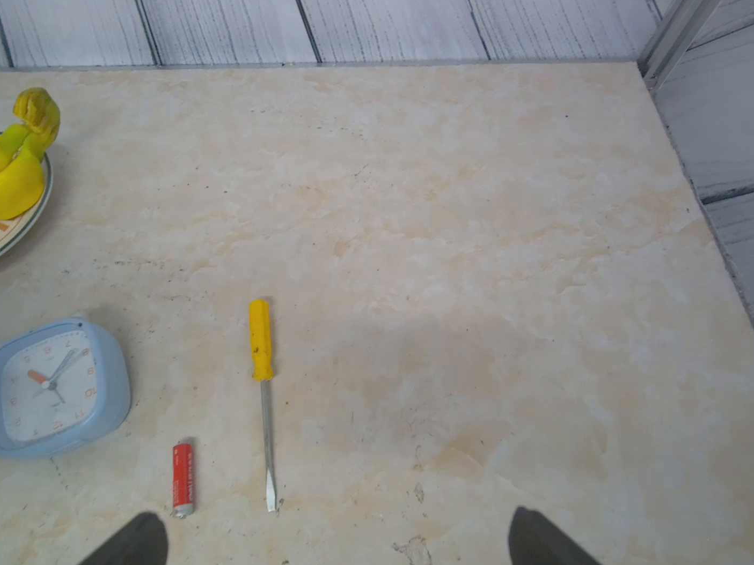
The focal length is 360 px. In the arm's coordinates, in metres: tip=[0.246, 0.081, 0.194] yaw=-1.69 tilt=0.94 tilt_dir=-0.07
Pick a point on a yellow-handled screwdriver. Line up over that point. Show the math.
Yellow-handled screwdriver: pixel (262, 341)
Going straight down, the gripper lands at: (356, 511)
Offset right in the image: about -0.076 m
Offset up in the image: about 0.116 m
Image right, in the arm's axes = (cos(yaw), sin(yaw)) = (cos(-1.69), sin(-1.69)) = (-0.119, -0.993)
Image up, in the arm's axes = (-sin(yaw), cos(yaw)) = (0.993, -0.119)
Move = offset right * image right + offset up * image up = -0.076 * (-0.119, -0.993) + 0.116 * (0.993, -0.119) = (0.124, 0.062) m
Goal = tip + move = (0.246, 0.081) + (0.124, 0.062) = (0.370, 0.143) m
Length of the move = sqrt(0.124^2 + 0.062^2) = 0.139 m
Lined up already (within 0.02 m)? 0.139 >= 0.02, so no
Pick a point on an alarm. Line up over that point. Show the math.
Alarm: pixel (55, 389)
Going straight down, the gripper lands at: (356, 511)
Offset right in the image: about -0.224 m
Offset up in the image: about 0.074 m
Image right, in the arm's axes = (cos(yaw), sin(yaw)) = (cos(-1.69), sin(-1.69)) = (-0.119, -0.993)
Image up, in the arm's axes = (-sin(yaw), cos(yaw)) = (0.993, -0.119)
Move = offset right * image right + offset up * image up = -0.224 * (-0.119, -0.993) + 0.074 * (0.993, -0.119) = (0.100, 0.214) m
Goal = tip + move = (0.246, 0.081) + (0.100, 0.214) = (0.346, 0.295) m
Length of the move = sqrt(0.100^2 + 0.214^2) = 0.236 m
Lined up already (within 0.02 m)? 0.236 >= 0.02, so no
